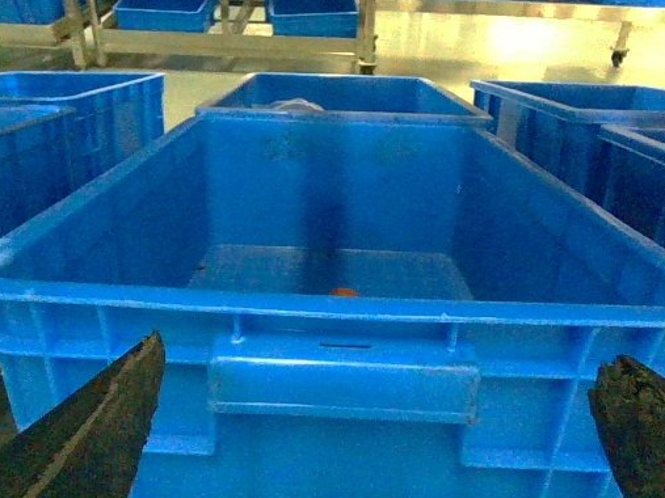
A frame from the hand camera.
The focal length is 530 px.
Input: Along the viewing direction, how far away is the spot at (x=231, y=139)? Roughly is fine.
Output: Depth: 59 centimeters.
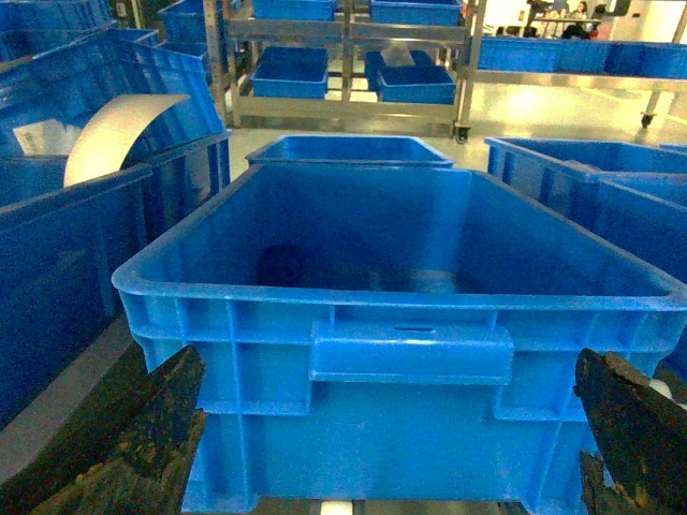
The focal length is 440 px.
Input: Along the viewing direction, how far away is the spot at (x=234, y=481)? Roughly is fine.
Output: Depth: 27 centimeters.
